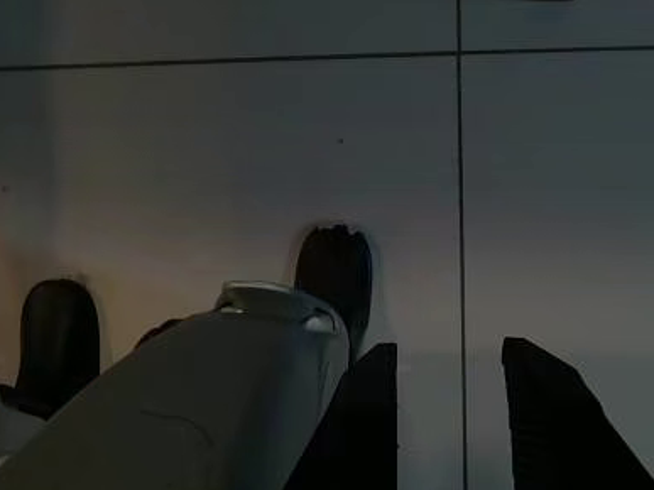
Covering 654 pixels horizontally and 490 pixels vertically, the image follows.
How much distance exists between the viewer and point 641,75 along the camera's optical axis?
596 millimetres

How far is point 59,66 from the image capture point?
2.139 feet

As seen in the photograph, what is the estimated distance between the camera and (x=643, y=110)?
1.956ft

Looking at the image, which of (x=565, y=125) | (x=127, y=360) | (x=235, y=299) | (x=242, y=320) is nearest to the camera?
(x=127, y=360)

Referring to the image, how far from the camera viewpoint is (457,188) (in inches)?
24.23

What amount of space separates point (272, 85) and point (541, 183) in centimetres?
25.7

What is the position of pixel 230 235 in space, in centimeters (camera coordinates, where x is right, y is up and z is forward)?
(-8.7, 0.8, 63.9)

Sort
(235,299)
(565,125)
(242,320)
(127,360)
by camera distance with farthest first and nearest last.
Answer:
1. (565,125)
2. (235,299)
3. (242,320)
4. (127,360)

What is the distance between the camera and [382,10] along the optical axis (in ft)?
2.034

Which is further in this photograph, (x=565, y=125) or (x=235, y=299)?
(x=565, y=125)

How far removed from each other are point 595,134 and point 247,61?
319mm

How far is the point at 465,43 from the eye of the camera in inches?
24.13

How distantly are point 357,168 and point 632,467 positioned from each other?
0.562 metres

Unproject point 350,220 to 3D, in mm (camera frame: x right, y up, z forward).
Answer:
(22, 22, 627)

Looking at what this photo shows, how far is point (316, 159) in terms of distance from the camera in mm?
628

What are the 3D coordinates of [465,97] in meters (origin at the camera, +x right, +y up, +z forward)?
(0.125, 0.132, 0.614)

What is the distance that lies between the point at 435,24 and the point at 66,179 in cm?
36.3

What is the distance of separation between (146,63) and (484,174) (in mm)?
321

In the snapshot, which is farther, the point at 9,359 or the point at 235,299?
the point at 9,359

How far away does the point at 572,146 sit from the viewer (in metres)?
0.603

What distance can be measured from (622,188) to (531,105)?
0.364 ft

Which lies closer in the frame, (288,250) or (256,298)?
(256,298)

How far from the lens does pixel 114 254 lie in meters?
0.651
